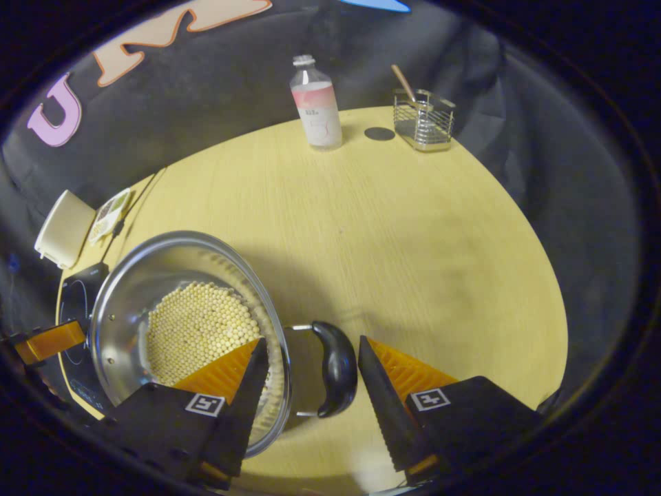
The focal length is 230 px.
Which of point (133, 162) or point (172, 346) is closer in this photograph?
point (172, 346)

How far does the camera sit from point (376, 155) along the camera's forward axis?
31.5 cm

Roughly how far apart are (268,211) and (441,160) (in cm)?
28.0

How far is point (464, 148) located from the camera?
0.310 metres

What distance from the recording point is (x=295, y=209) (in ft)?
0.903

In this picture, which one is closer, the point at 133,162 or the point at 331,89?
the point at 331,89

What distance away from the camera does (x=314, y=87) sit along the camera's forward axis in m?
0.228

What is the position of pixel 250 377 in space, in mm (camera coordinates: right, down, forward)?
(-40, 78, 92)

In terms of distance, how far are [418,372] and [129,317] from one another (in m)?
0.321

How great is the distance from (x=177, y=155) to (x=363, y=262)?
20.66 inches

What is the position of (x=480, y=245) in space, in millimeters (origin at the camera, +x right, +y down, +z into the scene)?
(176, -4, 216)

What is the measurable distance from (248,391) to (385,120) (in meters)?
0.511

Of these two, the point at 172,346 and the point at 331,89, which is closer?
the point at 172,346

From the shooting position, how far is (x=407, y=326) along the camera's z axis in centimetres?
18.6

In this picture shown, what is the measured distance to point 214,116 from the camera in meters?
0.346

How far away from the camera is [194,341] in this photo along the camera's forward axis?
19.2 centimetres

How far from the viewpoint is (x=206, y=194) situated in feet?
1.063
